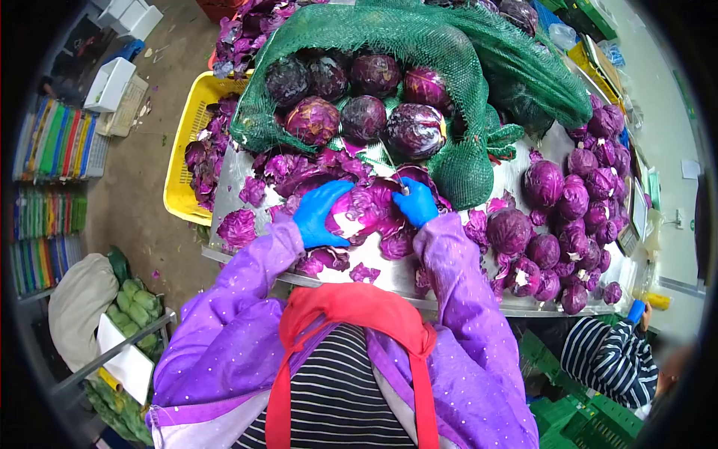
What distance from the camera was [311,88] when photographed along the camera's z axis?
426 mm

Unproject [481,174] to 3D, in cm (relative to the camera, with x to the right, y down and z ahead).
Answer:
(23.2, -10.0, 39.6)

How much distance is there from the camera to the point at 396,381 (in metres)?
0.18

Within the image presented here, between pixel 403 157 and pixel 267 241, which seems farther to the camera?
pixel 403 157

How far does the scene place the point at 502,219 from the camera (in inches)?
18.01

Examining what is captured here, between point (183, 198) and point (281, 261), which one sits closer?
point (281, 261)

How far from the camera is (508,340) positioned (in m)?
0.26

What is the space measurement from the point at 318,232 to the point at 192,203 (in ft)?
2.43

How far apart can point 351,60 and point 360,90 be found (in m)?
0.08

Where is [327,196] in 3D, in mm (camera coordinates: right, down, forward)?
(-62, -56, 421)

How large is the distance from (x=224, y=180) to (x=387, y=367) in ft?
1.72

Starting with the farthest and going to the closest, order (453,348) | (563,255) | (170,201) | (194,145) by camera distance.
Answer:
(194,145) → (170,201) → (563,255) → (453,348)

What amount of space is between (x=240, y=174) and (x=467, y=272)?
1.711 ft

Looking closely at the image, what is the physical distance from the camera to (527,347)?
4.245ft

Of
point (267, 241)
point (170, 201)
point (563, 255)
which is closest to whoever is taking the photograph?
point (267, 241)

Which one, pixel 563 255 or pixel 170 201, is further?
pixel 170 201

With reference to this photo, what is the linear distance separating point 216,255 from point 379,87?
52.3 cm

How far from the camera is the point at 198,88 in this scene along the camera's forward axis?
2.025 feet

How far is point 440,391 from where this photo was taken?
0.18m

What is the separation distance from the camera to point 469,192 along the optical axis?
0.41 meters

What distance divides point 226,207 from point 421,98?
51.0 cm

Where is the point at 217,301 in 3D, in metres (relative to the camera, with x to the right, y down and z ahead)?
(-0.188, 0.098, 0.248)

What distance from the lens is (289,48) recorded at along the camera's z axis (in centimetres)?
28.6
